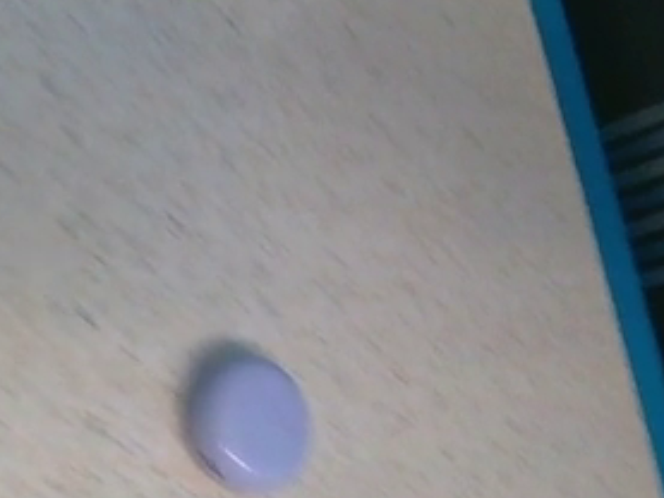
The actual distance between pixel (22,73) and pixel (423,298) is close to 21.9 centimetres.
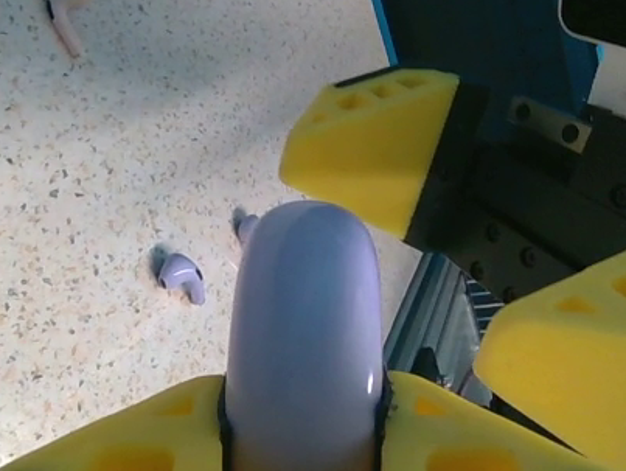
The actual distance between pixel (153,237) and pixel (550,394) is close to 19.7 centimetres.
